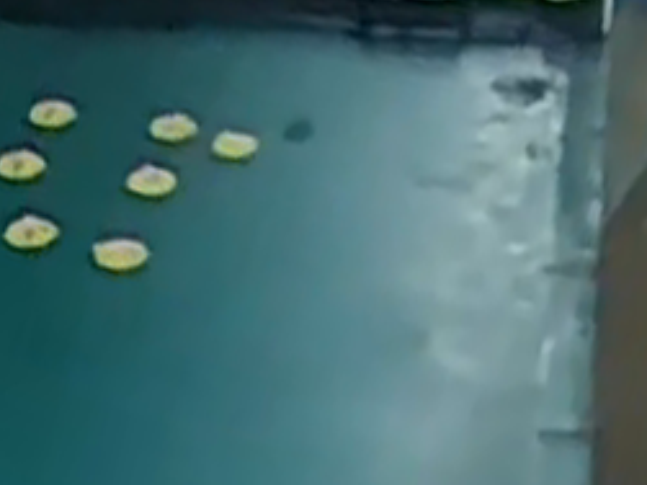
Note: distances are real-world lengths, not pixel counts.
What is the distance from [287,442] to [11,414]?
10.6 cm

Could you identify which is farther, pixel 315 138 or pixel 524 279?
pixel 315 138

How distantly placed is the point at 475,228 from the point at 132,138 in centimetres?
15.9

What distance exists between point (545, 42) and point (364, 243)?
0.680 ft

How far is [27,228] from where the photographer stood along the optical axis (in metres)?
0.810

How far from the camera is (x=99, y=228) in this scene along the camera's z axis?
819 millimetres

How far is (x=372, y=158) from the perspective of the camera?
2.884ft

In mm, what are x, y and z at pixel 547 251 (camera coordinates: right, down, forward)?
(90, 4, 823)

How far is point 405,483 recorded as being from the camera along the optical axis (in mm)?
677

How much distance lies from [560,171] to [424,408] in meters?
0.216

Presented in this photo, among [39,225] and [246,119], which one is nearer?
[39,225]

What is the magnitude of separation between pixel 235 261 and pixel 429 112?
15.7 centimetres

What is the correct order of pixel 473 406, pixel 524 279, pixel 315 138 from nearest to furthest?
pixel 473 406
pixel 524 279
pixel 315 138

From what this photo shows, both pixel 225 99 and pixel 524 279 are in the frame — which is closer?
pixel 524 279

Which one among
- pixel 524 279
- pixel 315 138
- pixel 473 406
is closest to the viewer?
pixel 473 406

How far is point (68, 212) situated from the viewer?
82.8 centimetres

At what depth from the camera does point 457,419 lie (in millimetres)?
704

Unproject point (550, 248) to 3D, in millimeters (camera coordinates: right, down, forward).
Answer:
(92, 3, 827)

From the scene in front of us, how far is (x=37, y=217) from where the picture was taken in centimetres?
81.6

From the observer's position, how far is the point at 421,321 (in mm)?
782

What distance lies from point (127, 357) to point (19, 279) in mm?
70

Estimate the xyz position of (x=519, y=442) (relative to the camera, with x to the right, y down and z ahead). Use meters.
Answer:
(0.066, 0.068, 0.693)

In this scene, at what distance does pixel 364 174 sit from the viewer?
87.0 centimetres
